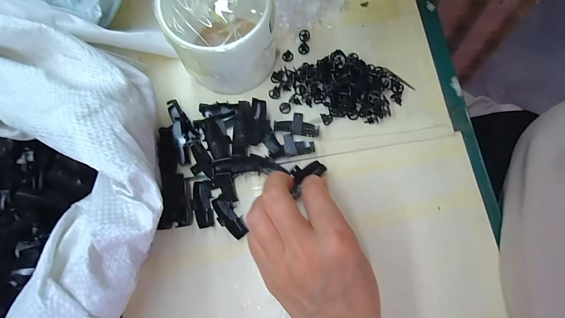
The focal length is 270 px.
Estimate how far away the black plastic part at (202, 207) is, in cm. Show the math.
Edge pixels: (201, 181), (205, 228)
Actual size ≈ 4.1 cm
Apparent size = √((205 - 201)² + (228 - 181)²) = 47 px
Depth = focal length × actual size / apparent size = 270 × 4.1 / 47 = 23.6 cm
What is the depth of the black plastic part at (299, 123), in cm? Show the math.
Edge pixels: (273, 122), (319, 129)
Actual size ≈ 4.3 cm
Apparent size = √((319 - 273)² + (129 - 122)²) = 47 px
Depth = focal length × actual size / apparent size = 270 × 4.3 / 47 = 24.7 cm
